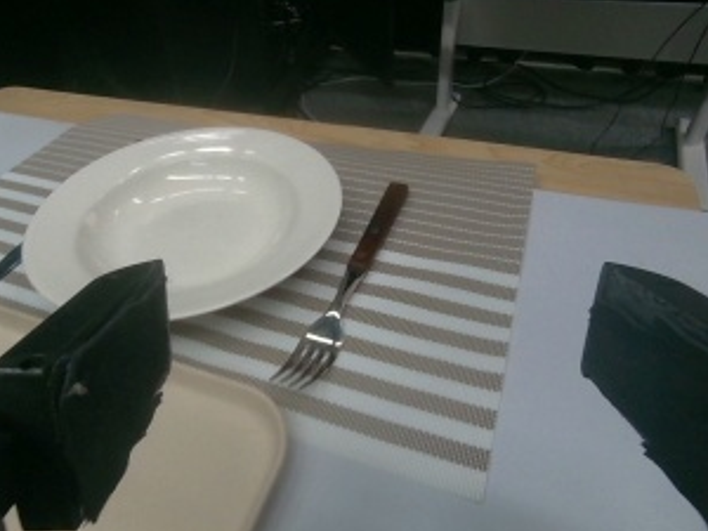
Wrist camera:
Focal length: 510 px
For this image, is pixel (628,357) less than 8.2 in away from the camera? yes
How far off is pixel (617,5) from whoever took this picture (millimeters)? 1431 mm
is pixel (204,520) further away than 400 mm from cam no
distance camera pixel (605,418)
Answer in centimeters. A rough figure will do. 26 cm
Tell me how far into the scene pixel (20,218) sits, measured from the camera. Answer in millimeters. 397 mm
